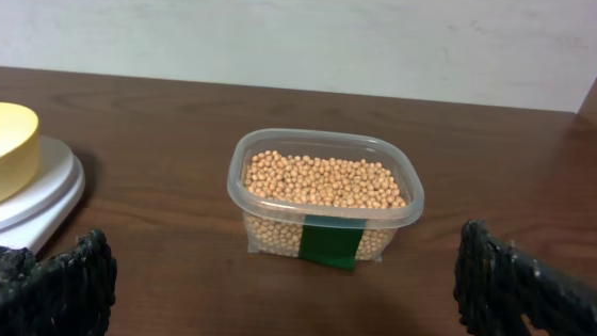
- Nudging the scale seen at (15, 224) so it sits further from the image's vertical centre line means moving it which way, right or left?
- left
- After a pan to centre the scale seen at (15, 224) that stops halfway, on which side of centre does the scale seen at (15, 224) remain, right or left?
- left
